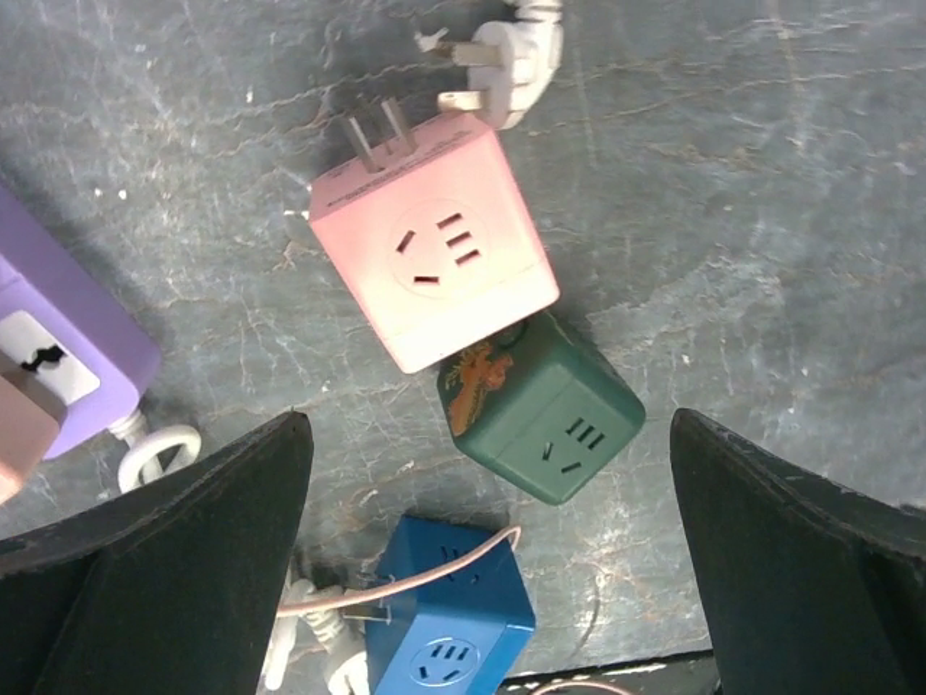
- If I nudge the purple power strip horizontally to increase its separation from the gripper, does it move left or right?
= left
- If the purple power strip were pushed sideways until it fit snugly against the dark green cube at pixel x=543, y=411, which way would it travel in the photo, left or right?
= right
